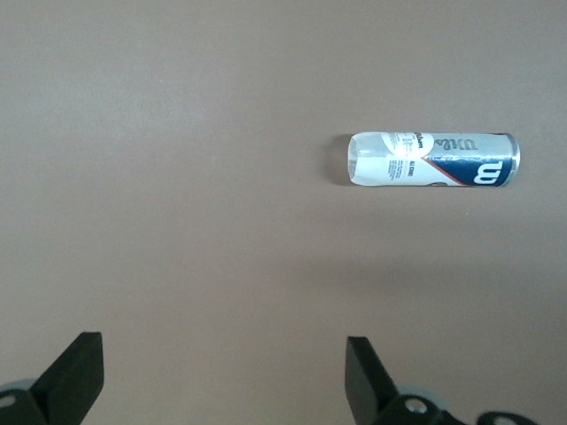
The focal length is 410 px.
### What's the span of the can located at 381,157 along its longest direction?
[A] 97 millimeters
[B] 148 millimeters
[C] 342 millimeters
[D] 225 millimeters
D

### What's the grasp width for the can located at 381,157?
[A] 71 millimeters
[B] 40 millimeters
A

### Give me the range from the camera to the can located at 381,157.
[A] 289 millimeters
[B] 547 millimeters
B

